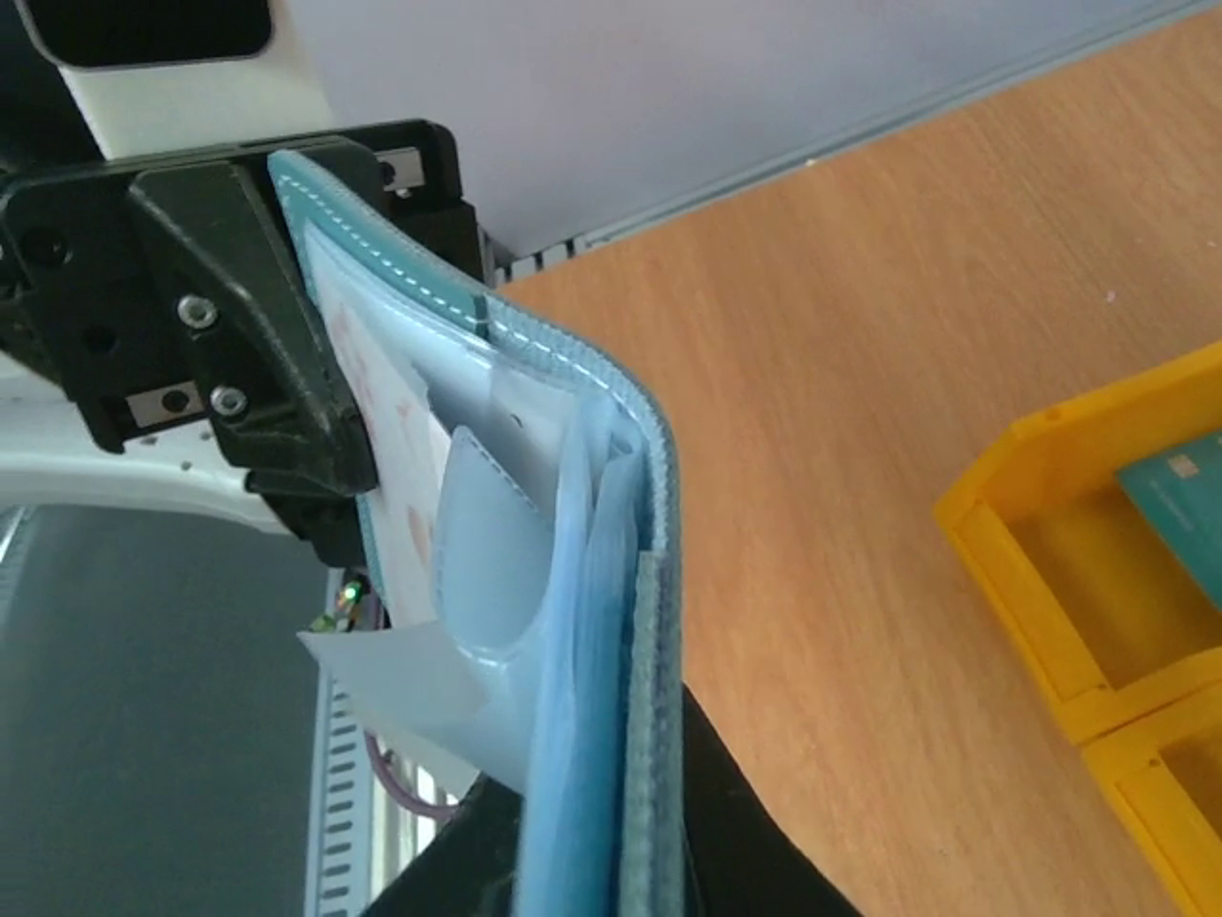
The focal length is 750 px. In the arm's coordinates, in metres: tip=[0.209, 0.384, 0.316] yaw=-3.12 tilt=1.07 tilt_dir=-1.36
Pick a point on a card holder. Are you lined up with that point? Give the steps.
Card holder: pixel (537, 362)
Where the gripper would land, going straight down: (829, 884)
Gap right in the picture ≈ 0.005 m, ignoring height (the point only appears left of the landing spot because of the viewpoint)
Gap up in the picture ≈ 0.028 m
Picture right, in the arm's axes = (cos(yaw), sin(yaw)) = (cos(-3.12), sin(-3.12)) = (-1.000, -0.022)
Picture up, in the arm's axes = (-sin(yaw), cos(yaw)) = (0.022, -1.000)
Move = gap right · picture right + gap up · picture up = 0.005 · (-1.000, -0.022) + 0.028 · (0.022, -1.000) = (-0.004, -0.028) m
New position = tip + move = (0.209, 0.384) + (-0.004, -0.028) = (0.205, 0.356) m
Distance to move = √((-0.004)² + (-0.028)²) = 0.028 m
Lined up (within 0.02 m)? 0.028 ≥ 0.02, so no
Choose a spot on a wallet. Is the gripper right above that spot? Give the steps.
Wallet: pixel (520, 520)
Where the gripper would land, going straight down: (829, 884)
Gap right in the picture ≈ -0.001 m
Gap up in the picture ≈ 0.015 m
Picture right, in the arm's axes = (cos(yaw), sin(yaw)) = (cos(-3.12), sin(-3.12)) = (-1.000, -0.022)
Picture up, in the arm's axes = (-sin(yaw), cos(yaw)) = (0.022, -1.000)
Move = gap right · picture right + gap up · picture up = -0.001 · (-1.000, -0.022) + 0.015 · (0.022, -1.000) = (0.001, -0.015) m
New position = tip + move = (0.209, 0.384) + (0.001, -0.015) = (0.210, 0.369) m
Distance to move = √(0.001² + (-0.015)²) = 0.015 m
Lined up (within 0.02 m)? 0.015 < 0.02, so yes
